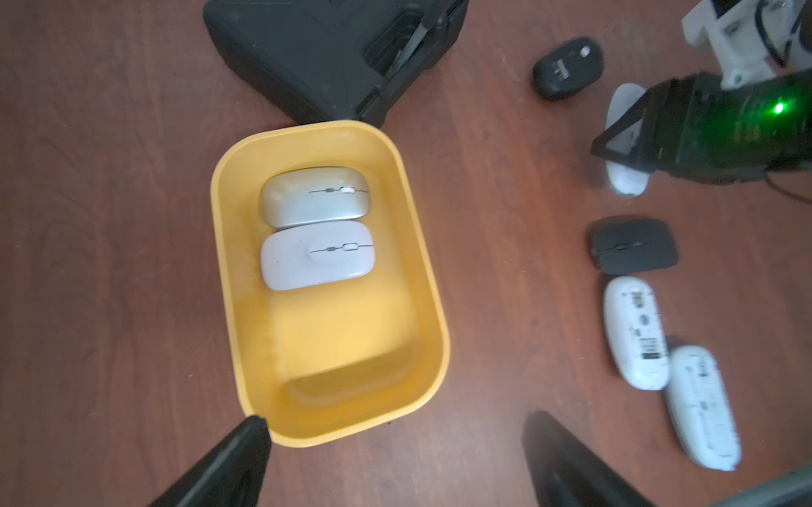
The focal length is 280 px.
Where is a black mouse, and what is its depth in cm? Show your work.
Pixel: (632, 245)
Edge pixels: (628, 220), (637, 272)
Apparent size = √((637 - 628)² + (272 - 220)²) = 53 px
Real size ≈ 6.0 cm
Depth = focal length × real size / apparent size = 280 × 6.0 / 53 = 31.7 cm
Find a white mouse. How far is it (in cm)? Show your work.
Pixel: (322, 252)
Edge pixels: (260, 264), (373, 244)
Apparent size = √((373 - 260)² + (264 - 244)²) = 115 px
Real size ≈ 11.0 cm
Depth = focal length × real size / apparent size = 280 × 11.0 / 115 = 26.8 cm
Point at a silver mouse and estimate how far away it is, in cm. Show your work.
Pixel: (317, 194)
Edge pixels: (260, 203), (368, 188)
Apparent size = √((368 - 260)² + (203 - 188)²) = 109 px
Real size ≈ 11.0 cm
Depth = focal length × real size / apparent size = 280 × 11.0 / 109 = 28.3 cm
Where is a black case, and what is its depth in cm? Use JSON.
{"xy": [314, 51], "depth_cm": 28.3}
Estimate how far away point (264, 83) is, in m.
0.309
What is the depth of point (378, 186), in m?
0.316
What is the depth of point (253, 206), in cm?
28.9
